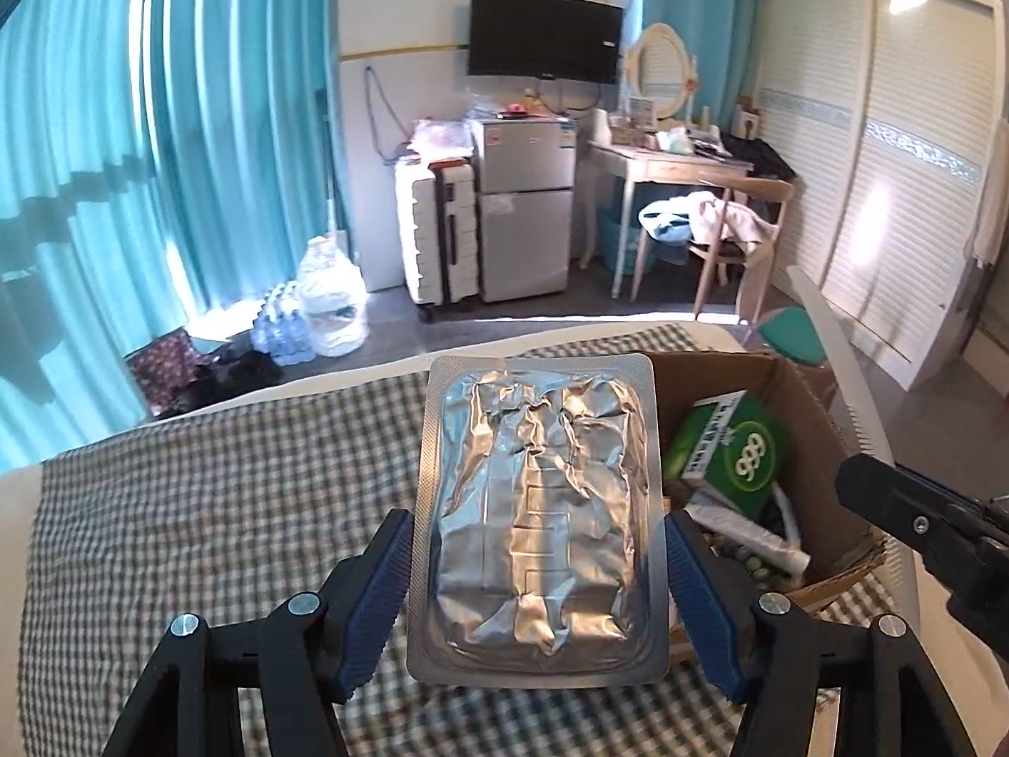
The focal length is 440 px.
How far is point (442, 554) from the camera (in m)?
0.106
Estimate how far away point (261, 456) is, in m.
0.446
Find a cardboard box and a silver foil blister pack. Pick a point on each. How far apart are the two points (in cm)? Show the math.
Cardboard box: at (805, 387), depth ≈ 35.7 cm
Silver foil blister pack: at (538, 514), depth ≈ 11.0 cm
Offset in the image plane ≈ 25.3 cm
Depth offset = 35.7 - 11.0 = 24.7 cm
Straight-line distance = sqrt(offset in the image plane^2 + depth offset^2) = sqrt(25.3^2 + 24.7^2) = 35.4 cm
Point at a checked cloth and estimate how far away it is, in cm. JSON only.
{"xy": [198, 521], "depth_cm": 37.3}
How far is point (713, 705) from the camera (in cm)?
28.7
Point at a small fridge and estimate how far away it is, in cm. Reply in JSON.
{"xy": [527, 201], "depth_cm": 164.2}
